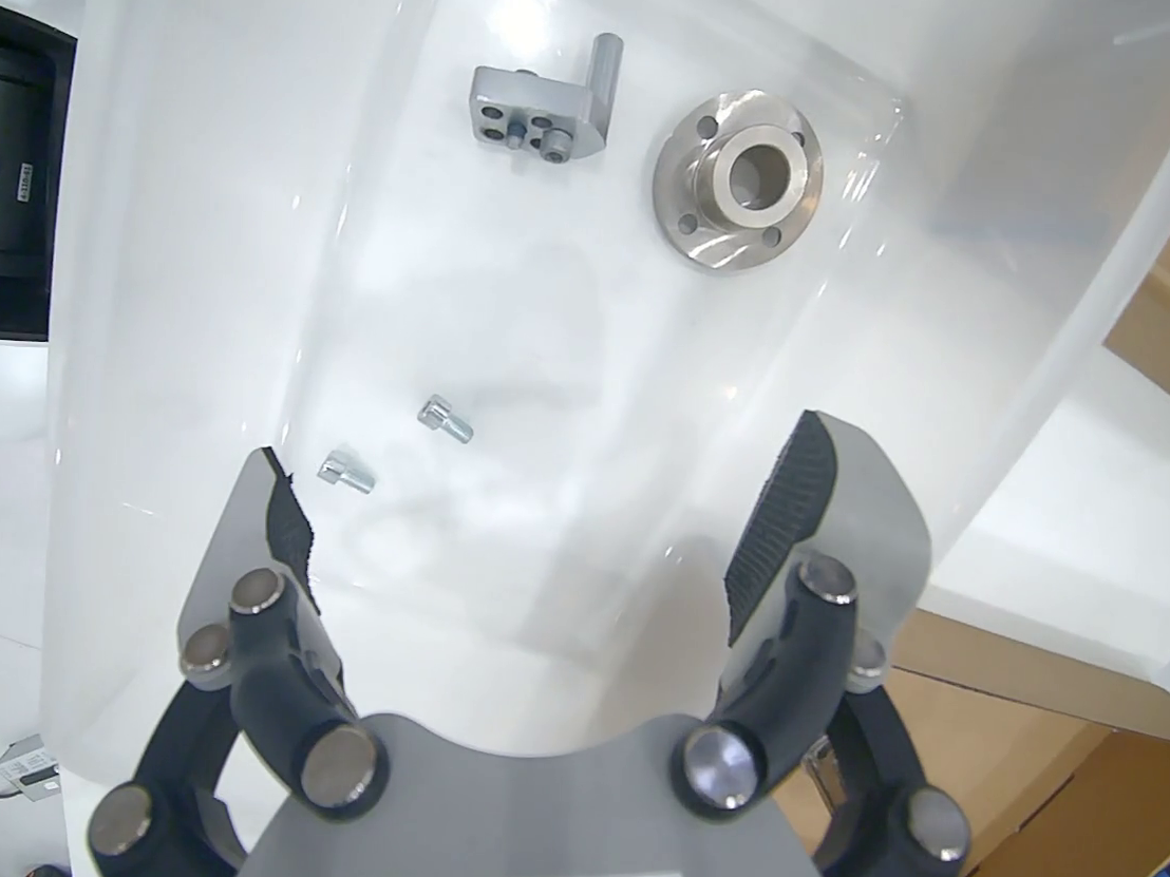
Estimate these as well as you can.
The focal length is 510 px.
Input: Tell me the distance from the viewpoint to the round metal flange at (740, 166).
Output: 16.8 cm
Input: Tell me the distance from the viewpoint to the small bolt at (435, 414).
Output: 20.4 cm
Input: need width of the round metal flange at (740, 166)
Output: 5.9 cm
